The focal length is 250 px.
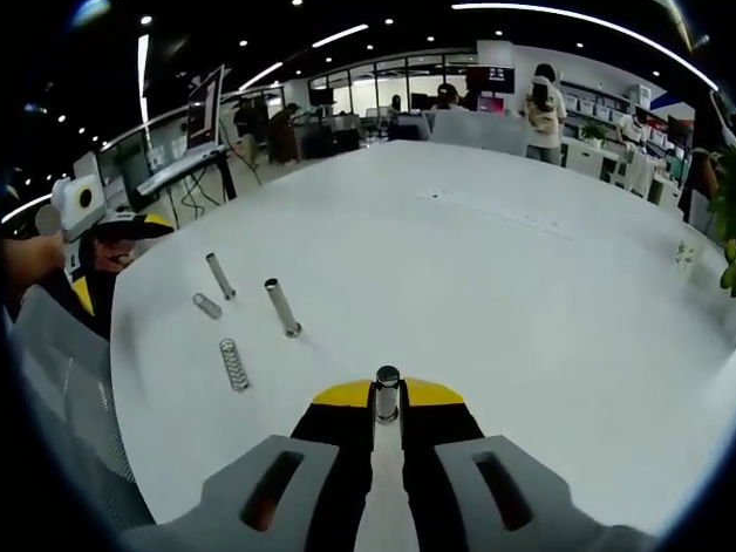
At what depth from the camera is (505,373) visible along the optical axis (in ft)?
0.512

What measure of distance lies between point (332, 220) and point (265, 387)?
0.283 metres

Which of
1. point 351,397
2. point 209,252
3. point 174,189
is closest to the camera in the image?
point 351,397

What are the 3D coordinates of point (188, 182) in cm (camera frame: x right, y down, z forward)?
(-80.6, -41.0, 83.2)

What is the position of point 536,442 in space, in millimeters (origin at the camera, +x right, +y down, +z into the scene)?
(109, 111, 107)

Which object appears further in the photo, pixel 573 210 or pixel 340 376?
pixel 573 210

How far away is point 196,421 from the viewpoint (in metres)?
0.142

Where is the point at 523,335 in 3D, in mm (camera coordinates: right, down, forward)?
(133, 52, 179)

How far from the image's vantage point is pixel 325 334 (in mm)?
210

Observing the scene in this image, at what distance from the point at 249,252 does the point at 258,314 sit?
146 mm

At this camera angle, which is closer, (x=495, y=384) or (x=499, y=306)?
(x=495, y=384)

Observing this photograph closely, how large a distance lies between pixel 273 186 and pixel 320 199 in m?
0.243

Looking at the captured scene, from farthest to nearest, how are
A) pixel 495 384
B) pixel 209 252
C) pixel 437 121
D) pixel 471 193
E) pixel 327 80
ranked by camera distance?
pixel 327 80 > pixel 437 121 > pixel 471 193 > pixel 209 252 > pixel 495 384

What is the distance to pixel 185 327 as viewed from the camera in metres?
0.229

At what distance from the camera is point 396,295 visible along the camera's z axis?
23.9 centimetres

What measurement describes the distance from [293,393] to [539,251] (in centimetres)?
32.5

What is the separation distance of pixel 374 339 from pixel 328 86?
6521mm

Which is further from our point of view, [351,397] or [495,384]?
[495,384]

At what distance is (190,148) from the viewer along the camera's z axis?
0.606 m

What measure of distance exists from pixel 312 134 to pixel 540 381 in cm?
536.6

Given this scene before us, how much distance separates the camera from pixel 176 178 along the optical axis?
0.471m

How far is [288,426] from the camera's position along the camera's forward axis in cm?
14.5

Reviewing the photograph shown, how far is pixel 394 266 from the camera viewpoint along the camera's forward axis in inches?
10.92
